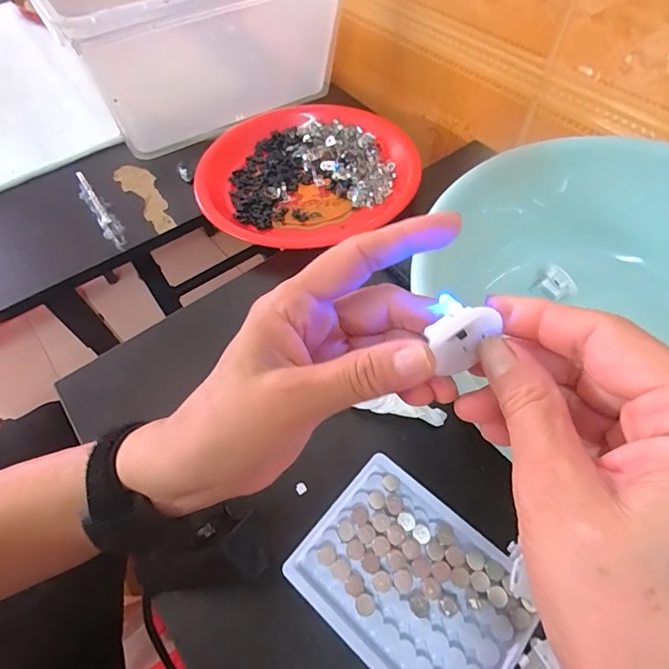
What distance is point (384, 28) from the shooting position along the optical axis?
53.2 centimetres

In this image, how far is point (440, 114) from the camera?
1.754ft

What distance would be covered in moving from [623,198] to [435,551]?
307 mm

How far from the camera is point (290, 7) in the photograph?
436 mm

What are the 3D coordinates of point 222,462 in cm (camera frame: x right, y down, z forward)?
(-4.4, 5.0, 17.0)

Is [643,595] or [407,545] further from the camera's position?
[407,545]

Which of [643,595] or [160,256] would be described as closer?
[643,595]

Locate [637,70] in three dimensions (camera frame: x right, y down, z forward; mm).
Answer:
(240, -210, 345)

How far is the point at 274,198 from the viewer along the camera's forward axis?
0.459 metres

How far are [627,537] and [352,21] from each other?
610mm

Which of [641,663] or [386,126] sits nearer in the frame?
[641,663]

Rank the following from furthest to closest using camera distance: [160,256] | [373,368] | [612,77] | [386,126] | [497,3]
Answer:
[160,256] > [386,126] > [497,3] > [612,77] > [373,368]

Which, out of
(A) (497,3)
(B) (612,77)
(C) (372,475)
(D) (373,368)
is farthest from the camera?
(A) (497,3)

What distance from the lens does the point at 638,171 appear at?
33.8 cm

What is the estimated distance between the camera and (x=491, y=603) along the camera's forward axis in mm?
257

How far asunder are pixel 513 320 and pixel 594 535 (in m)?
0.077

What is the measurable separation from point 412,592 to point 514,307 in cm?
19.3

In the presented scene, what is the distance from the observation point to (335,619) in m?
0.261

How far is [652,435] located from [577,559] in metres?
0.039

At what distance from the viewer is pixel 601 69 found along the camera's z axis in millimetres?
365

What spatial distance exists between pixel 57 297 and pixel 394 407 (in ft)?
1.142

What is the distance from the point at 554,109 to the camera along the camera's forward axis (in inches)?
16.43

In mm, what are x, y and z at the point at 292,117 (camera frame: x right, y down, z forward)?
(-50, -254, 504)
